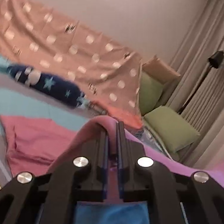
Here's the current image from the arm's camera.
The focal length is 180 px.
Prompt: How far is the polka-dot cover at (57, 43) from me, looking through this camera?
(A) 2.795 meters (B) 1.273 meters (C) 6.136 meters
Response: (B)

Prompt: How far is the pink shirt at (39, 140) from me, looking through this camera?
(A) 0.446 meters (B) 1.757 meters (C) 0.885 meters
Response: (A)

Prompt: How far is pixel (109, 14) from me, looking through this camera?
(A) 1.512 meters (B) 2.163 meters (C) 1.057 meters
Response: (A)

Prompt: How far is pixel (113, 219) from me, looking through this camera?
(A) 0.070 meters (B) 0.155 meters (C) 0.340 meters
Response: (C)

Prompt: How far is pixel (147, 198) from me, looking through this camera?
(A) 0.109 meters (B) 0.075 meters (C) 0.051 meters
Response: (B)

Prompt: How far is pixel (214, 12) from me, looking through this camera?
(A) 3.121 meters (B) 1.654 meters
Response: (B)

